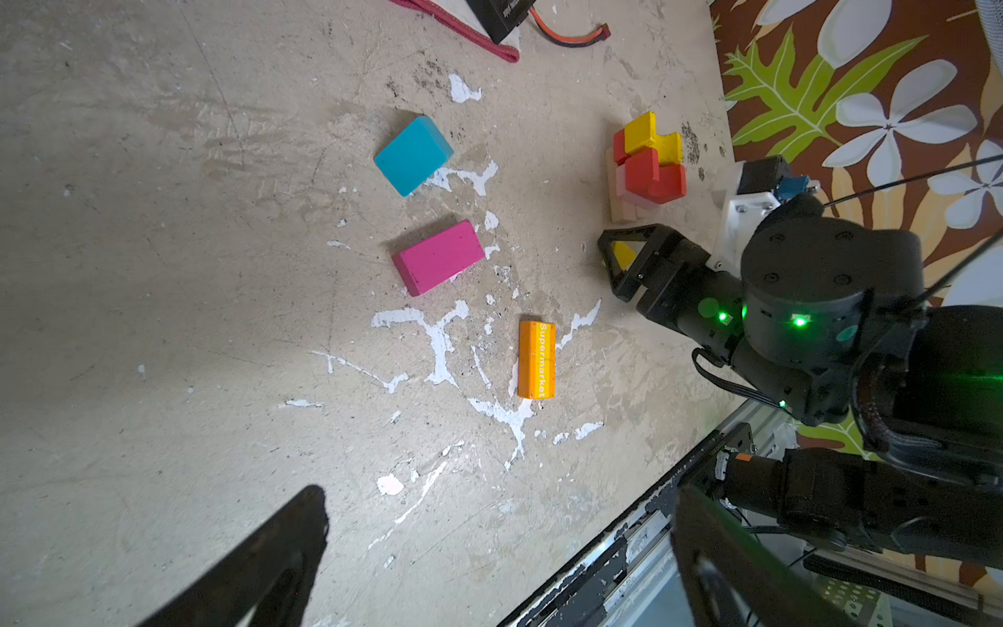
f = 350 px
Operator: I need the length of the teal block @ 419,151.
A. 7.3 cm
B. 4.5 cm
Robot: B
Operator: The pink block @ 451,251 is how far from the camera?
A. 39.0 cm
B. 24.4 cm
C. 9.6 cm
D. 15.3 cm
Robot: B
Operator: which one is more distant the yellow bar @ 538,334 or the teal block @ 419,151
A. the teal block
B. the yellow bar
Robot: B
